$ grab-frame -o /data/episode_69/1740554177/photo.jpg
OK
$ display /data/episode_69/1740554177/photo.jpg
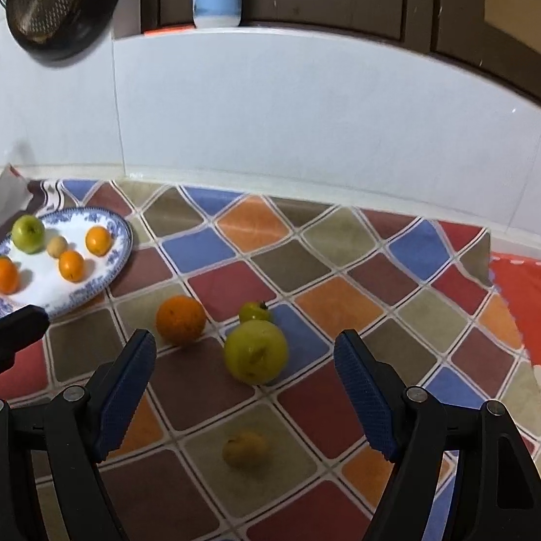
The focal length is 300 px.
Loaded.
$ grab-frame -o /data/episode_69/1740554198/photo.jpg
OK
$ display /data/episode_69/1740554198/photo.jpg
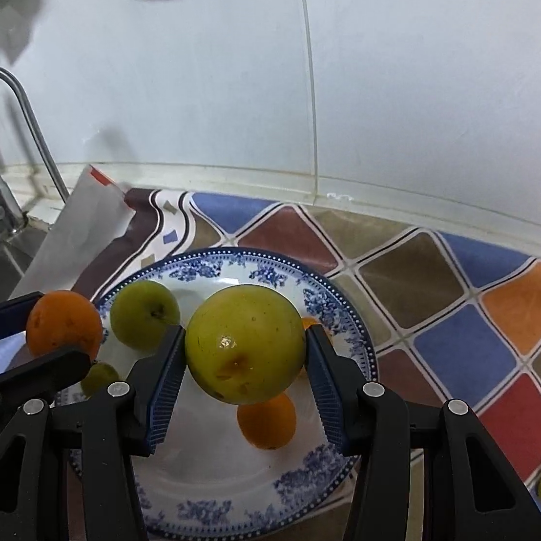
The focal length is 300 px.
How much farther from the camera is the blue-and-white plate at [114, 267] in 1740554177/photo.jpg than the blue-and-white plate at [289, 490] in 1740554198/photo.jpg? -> 7.2 inches.
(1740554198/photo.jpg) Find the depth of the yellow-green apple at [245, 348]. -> Roughly 3.7 inches.
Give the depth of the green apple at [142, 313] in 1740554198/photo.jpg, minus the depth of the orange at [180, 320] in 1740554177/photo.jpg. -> -1.7 inches.
